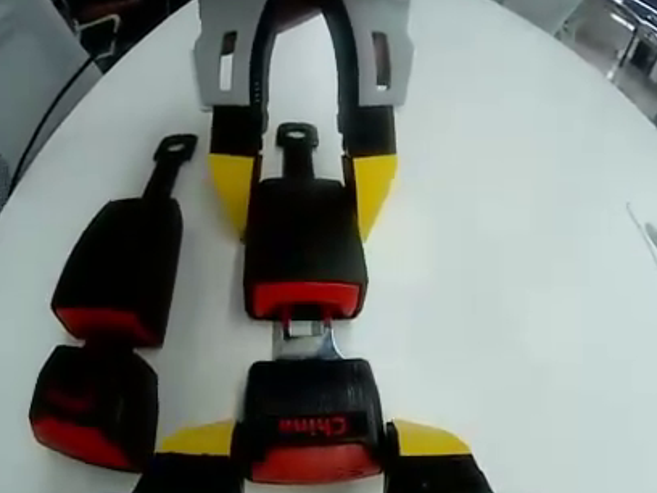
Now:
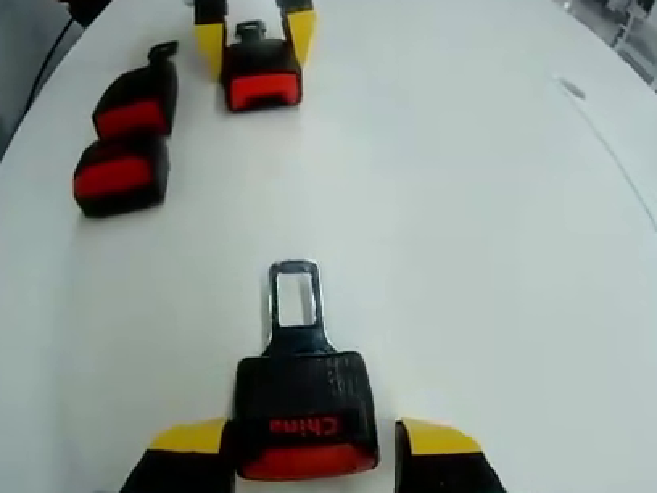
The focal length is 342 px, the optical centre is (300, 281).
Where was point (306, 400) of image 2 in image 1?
moved
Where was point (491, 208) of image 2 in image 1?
[563, 467]
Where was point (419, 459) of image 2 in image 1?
on the gripper
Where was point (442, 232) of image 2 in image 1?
out of view
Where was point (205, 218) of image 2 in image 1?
out of view
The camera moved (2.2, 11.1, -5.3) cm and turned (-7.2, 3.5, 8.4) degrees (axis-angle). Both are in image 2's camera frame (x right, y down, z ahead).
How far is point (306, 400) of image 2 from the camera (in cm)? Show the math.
In image 1: it moved, so can't triangulate
Depth ≈ 12.0 cm
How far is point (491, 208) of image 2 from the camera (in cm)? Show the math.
In image 1: (563, 467)
Lens distortion: too large to triangulate
Depth ≈ 19.6 cm
